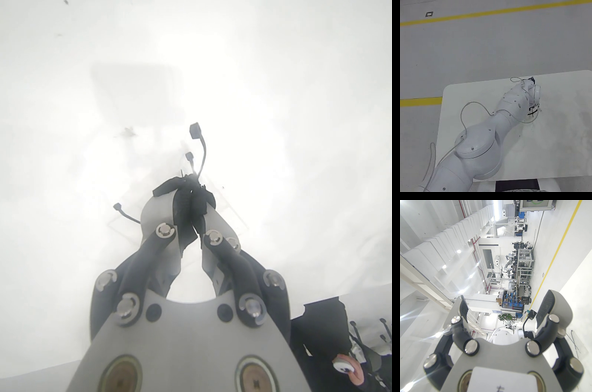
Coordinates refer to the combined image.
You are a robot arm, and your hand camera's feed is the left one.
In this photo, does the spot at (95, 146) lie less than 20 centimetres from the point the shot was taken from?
Yes.
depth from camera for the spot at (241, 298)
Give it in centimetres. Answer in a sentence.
The z-distance from the camera to the spot at (241, 298) is 6.1 centimetres.
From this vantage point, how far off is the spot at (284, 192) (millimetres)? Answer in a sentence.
The spot at (284, 192) appears at a camera distance of 199 millimetres.
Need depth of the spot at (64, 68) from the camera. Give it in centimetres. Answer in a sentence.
Seen from the camera, the spot at (64, 68) lies at a depth of 11.7 centimetres.
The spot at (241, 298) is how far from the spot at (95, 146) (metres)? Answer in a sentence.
The distance separating the spot at (95, 146) and the spot at (241, 298) is roughly 0.159 metres.
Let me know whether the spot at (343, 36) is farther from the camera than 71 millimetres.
Yes.
